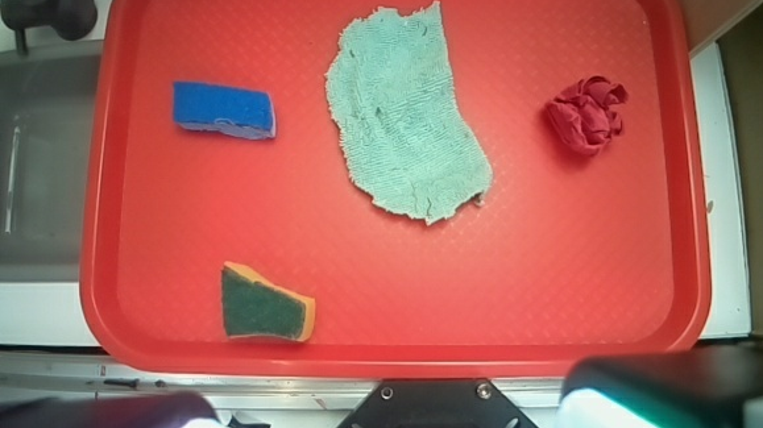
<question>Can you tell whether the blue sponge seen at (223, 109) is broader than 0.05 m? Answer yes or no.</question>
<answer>no</answer>
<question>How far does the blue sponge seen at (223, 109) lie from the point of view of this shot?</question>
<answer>From the lens, the blue sponge seen at (223, 109) is about 0.272 m away.</answer>
